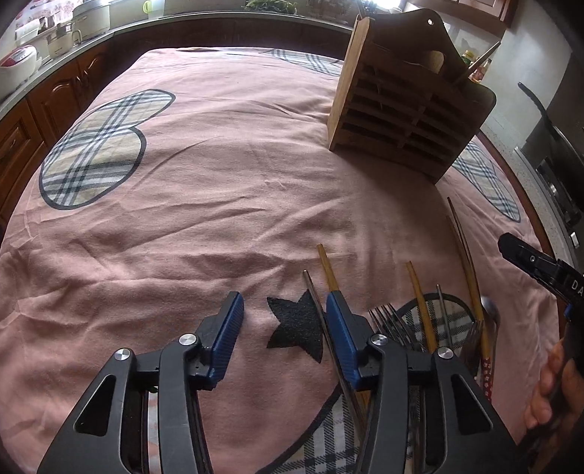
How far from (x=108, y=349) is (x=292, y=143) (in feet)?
0.721

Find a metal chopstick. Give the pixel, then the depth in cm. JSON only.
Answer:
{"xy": [313, 291], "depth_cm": 13.4}

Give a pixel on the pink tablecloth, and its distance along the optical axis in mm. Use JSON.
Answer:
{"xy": [218, 179], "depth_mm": 165}

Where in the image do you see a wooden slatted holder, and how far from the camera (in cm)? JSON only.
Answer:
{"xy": [402, 112], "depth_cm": 17.1}

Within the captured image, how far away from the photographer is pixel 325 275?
0.142m

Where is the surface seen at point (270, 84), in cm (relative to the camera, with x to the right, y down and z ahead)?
(-2.9, -21.7, 27.4)

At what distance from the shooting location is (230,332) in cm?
9.3

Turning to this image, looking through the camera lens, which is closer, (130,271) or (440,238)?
(130,271)

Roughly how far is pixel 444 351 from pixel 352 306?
0.074 meters

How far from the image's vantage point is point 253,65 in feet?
1.036

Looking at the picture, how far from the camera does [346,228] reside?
166 millimetres

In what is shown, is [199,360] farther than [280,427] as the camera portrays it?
No

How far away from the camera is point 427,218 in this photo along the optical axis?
193 mm

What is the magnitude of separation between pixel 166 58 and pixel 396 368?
560mm

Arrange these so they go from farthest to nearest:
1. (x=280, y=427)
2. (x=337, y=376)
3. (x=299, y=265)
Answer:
1. (x=299, y=265)
2. (x=337, y=376)
3. (x=280, y=427)

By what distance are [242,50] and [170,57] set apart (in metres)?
0.158

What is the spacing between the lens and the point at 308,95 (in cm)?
27.0

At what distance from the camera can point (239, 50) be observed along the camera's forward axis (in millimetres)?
375

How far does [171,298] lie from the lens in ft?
0.368

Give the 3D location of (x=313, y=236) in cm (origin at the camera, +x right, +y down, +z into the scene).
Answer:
(1.4, -0.1, 15.5)

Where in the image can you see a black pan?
(556, 142)
